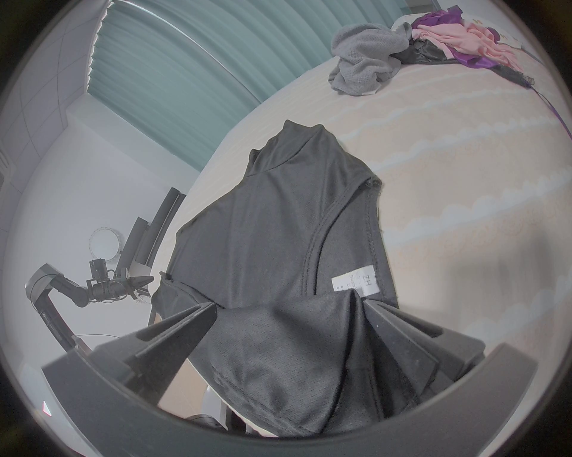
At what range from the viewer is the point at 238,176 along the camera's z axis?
36.3 cm

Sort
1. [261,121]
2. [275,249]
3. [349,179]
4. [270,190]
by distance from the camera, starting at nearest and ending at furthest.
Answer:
[349,179], [275,249], [270,190], [261,121]

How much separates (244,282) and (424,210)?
0.18 meters

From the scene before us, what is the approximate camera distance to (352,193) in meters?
0.13

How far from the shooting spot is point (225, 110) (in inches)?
55.22

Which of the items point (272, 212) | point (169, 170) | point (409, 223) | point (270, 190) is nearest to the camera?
point (409, 223)

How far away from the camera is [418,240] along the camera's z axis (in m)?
0.09

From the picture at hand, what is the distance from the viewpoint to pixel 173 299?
0.866ft

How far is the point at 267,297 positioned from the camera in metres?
0.14

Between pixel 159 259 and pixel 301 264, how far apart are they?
830 millimetres

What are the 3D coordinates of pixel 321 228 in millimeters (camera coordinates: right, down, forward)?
(32, 0, 138)

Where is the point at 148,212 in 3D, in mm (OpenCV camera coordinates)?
(-2015, -237, 1785)

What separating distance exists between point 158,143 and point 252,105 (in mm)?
1773

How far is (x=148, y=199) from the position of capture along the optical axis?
5.853ft

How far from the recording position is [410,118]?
0.414 ft

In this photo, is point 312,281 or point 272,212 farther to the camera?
point 272,212

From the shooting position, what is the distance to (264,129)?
44.2cm

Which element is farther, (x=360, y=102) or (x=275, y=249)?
(x=360, y=102)

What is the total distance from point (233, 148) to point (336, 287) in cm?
70.0

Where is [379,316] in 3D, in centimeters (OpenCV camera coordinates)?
(4.9, 4.7, 6.7)

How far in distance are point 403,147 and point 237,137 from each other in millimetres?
800

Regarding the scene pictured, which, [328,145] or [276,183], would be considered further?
[276,183]

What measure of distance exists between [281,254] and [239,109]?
1871 millimetres
